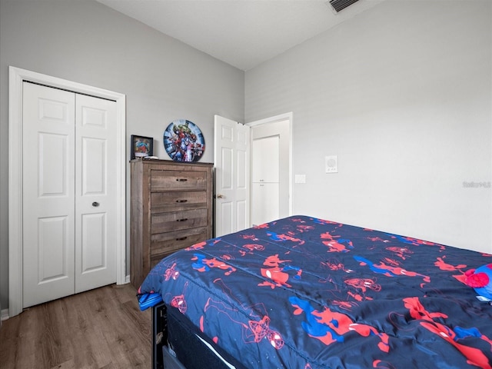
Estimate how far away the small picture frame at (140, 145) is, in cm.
250.0
